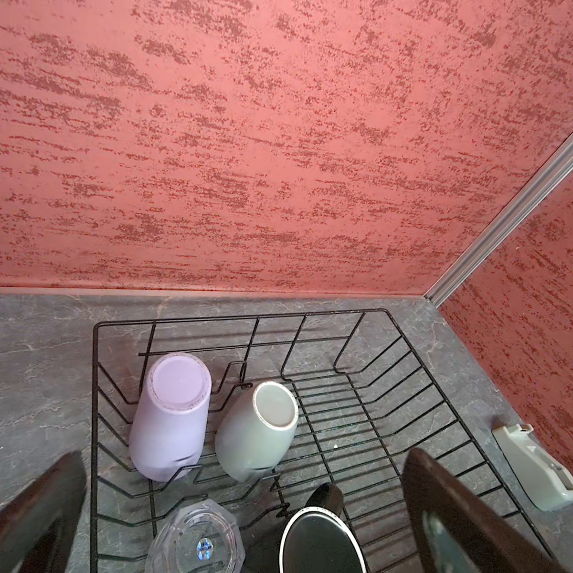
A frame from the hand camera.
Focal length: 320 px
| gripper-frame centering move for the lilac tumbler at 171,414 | left: 6.2 centimeters and down: 13.2 centimeters |
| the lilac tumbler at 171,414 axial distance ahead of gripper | 13.8 centimeters |
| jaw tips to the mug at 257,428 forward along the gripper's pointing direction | 16.7 centimeters |
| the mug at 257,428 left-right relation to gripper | right |
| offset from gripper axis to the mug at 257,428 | right: 1.5 centimeters and down: 18.1 centimeters |
